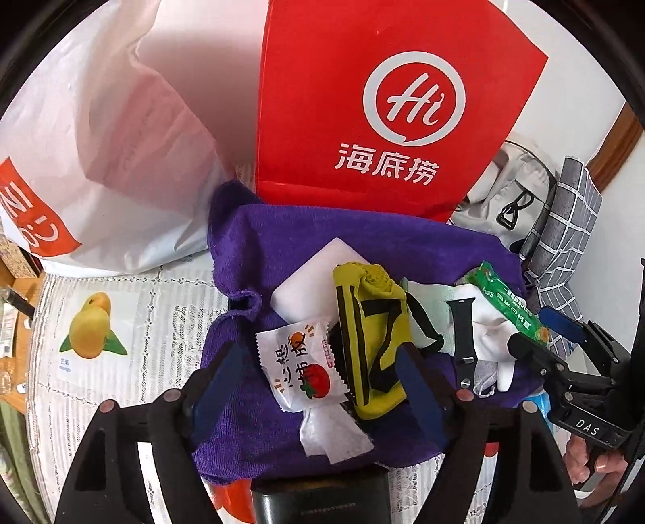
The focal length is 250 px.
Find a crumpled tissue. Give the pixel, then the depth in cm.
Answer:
[334, 434], 13.1 cm

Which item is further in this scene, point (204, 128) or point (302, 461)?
point (204, 128)

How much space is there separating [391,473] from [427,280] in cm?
19.5

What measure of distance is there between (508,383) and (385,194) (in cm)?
23.6

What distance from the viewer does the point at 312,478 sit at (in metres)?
0.111

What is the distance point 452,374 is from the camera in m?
0.203

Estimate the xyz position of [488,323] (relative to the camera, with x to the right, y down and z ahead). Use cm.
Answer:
(16.3, 4.2, 19.5)

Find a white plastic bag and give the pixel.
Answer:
(101,153)

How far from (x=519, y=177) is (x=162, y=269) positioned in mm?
415

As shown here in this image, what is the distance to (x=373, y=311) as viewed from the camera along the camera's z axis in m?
0.166

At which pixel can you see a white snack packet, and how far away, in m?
(300, 367), 0.156 m

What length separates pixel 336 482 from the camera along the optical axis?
0.339 feet

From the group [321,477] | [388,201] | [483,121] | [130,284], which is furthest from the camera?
[388,201]

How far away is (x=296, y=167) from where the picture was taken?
0.640ft

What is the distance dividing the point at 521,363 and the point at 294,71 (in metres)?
0.354

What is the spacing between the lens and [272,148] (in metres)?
0.176

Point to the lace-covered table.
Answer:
[161, 298]

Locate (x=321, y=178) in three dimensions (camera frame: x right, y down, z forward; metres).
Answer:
(0.002, -0.089, 0.207)

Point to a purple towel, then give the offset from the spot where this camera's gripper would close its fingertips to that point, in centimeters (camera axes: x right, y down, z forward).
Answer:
(250, 242), offset (-5.6, -6.6, 6.9)

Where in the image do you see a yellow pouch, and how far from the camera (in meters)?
(369, 334), 0.153 meters

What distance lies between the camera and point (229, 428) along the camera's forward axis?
0.124 meters

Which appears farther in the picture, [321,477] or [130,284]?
[130,284]

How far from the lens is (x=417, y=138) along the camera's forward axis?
0.168 metres
